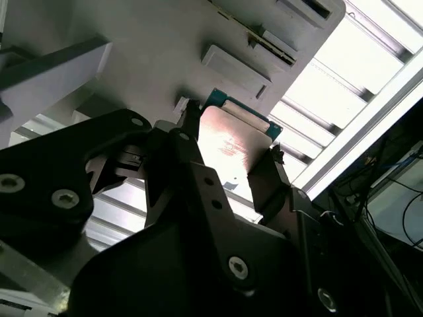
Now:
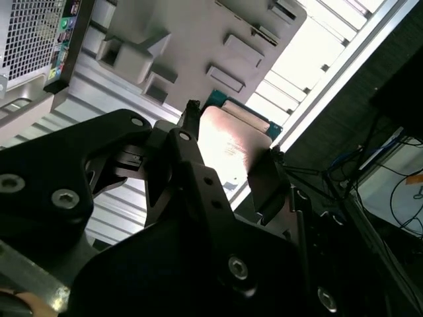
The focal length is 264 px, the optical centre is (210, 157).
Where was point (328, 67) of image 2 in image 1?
[372, 96]
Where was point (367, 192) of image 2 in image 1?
[377, 208]
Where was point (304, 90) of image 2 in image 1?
[331, 130]
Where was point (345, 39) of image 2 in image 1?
[404, 50]
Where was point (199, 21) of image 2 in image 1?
[157, 22]
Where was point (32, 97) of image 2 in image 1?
out of view
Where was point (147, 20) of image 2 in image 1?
[68, 21]
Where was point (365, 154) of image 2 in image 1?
[378, 169]
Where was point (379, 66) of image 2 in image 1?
hidden
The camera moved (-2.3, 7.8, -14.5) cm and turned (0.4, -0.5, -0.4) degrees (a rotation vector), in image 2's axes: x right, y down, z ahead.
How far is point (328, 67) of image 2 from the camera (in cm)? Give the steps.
Match in image 1: (372, 96)
Lens distortion: small
Corrected for the turn = (372, 96) rotated by (-0.4, 0.5, 0.4) degrees = (375, 99)
Parallax in x = 375 - 328 = 47 px
Pixels from centre = 375 - 210 = 165 px
Depth = (focal length * move right - pixels from centre * move ahead) / parallax = (264 * (-2.3) - 165 * (-14.5)) / 47 = (-607.2 - (-2392.5)) / 47 = 1785.3 / 47 = 38.0 cm
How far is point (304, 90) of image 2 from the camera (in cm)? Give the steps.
Match in image 1: (331, 130)
Lens distortion: small
Corrected for the turn = (331, 130) rotated by (-0.4, 0.5, 0.4) degrees = (334, 133)
Parallax in y = 133 - 90 = 43 px
Pixels from centre = 133 - 157 = -24 px
Depth = (focal length * move down - pixels from centre * move ahead) / parallax = (264 * 7.8 - (-24) * (-14.5)) / 43 = (2059.2 - 348) / 43 = 1711.2 / 43 = 39.8 cm
